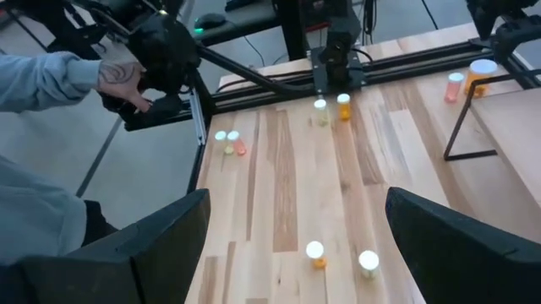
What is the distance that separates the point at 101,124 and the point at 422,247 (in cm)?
294.0

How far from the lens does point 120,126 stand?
2407mm

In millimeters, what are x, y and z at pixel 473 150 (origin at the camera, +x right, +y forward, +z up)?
(376, 510, 5)

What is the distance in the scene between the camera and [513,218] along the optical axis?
1.388 feet

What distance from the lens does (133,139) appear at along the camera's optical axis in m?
2.228

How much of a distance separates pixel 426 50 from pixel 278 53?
542 mm

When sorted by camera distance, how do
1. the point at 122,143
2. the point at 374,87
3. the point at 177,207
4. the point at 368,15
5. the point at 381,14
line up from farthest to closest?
the point at 381,14
the point at 122,143
the point at 368,15
the point at 374,87
the point at 177,207

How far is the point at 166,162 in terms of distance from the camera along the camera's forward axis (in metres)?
1.951

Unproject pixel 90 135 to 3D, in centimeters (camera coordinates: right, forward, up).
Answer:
(-164.4, 243.3, 16.0)

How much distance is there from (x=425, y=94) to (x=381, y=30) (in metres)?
1.964

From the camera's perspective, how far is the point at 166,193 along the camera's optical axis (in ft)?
5.792

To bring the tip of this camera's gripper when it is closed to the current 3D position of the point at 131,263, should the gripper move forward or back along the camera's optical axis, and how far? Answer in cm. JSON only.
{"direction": "back", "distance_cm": 5.2}

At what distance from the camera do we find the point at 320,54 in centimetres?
64.6

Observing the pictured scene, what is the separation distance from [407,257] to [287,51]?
104.8 cm

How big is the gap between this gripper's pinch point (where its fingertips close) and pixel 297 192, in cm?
45.0

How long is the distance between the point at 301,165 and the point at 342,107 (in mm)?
162

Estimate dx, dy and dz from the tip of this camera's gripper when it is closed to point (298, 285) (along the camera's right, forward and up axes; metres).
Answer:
(0.030, 0.334, -0.197)

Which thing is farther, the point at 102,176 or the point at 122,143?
the point at 122,143

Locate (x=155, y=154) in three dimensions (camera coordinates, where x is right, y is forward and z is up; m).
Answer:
(-0.890, 2.042, -0.006)

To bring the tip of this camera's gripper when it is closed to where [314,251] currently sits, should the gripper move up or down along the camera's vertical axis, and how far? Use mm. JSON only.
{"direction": "down", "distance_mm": 129}

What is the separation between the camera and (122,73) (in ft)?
1.637

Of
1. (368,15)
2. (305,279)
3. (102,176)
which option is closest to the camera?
(305,279)

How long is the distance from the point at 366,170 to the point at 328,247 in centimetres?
17.3

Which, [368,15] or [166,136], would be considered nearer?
[368,15]

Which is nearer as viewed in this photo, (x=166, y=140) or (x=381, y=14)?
(x=166, y=140)

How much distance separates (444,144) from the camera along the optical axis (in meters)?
0.533

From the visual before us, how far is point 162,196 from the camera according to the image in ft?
5.770
